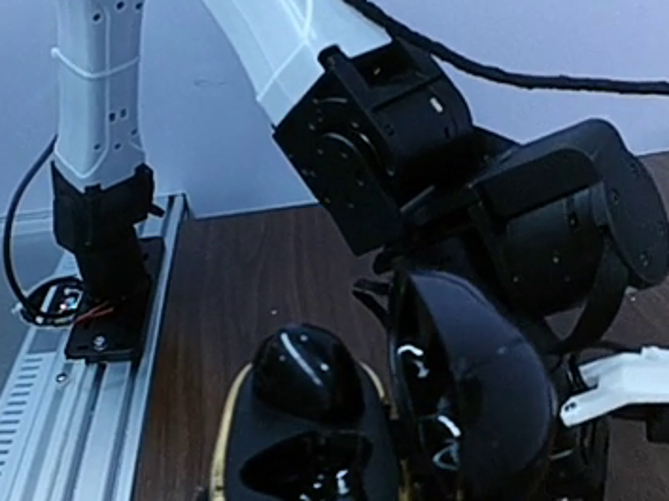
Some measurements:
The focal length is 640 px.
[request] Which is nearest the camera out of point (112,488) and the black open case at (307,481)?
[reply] The black open case at (307,481) is closer.
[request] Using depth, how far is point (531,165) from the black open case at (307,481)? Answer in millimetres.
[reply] My estimate is 189 millimetres.
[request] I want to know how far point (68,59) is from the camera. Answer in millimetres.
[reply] Roughly 416 millimetres.
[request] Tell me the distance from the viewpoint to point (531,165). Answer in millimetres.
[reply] Around 236 millimetres.
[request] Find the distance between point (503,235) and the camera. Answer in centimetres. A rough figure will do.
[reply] It's 25 centimetres away.
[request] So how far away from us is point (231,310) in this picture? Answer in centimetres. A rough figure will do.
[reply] Maybe 57 centimetres.
